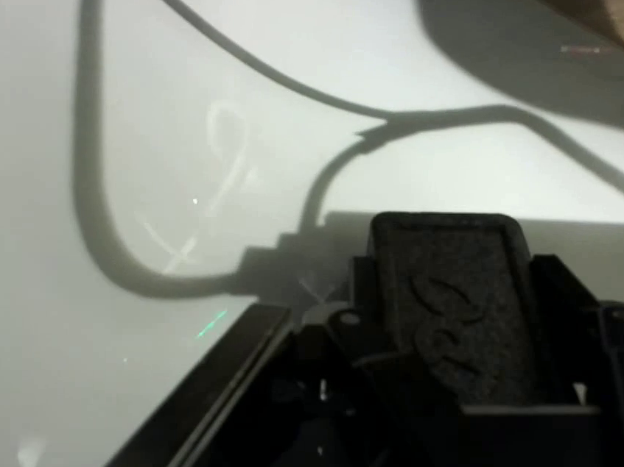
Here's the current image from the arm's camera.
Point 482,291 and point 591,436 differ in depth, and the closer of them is point 591,436.
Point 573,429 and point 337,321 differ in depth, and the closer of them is point 573,429.
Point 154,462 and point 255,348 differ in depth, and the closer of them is point 154,462.
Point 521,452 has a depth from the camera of 8.4 centimeters.
